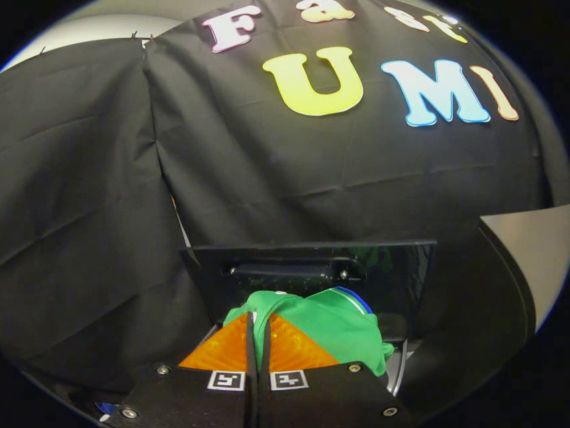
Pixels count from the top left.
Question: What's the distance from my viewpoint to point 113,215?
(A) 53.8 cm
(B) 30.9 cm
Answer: (A) 53.8 cm

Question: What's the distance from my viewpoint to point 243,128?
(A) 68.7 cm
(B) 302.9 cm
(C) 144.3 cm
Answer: (A) 68.7 cm

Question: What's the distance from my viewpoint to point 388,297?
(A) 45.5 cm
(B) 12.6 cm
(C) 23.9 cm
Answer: (C) 23.9 cm

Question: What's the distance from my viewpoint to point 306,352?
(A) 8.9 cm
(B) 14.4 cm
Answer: (A) 8.9 cm

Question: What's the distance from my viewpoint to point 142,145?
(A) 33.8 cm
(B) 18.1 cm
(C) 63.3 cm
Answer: (C) 63.3 cm

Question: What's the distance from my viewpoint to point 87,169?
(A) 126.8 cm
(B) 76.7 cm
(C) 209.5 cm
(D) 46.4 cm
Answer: (D) 46.4 cm

